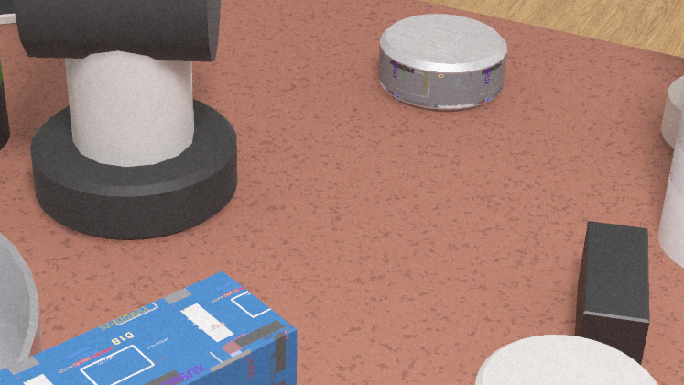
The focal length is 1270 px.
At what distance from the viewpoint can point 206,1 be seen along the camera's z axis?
0.64 metres

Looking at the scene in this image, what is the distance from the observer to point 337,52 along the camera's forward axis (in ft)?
2.97

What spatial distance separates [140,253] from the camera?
0.69 m

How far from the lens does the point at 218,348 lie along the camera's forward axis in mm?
351

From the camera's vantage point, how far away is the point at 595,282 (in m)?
0.61

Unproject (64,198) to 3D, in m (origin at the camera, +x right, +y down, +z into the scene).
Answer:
(-0.151, 0.003, 0.692)

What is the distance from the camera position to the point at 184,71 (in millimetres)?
693

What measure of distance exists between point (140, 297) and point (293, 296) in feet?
0.26

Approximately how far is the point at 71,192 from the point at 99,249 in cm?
3.5

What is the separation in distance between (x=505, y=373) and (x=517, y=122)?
44.7cm

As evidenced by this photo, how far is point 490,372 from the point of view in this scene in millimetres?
396

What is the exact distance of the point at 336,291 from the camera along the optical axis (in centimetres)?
66.6

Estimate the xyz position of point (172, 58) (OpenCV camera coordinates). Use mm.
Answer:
(-89, -71, 668)

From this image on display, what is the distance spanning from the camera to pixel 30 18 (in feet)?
2.10

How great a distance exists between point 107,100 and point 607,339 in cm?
28.8

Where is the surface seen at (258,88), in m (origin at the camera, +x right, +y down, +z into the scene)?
(-0.056, -0.070, 0.855)
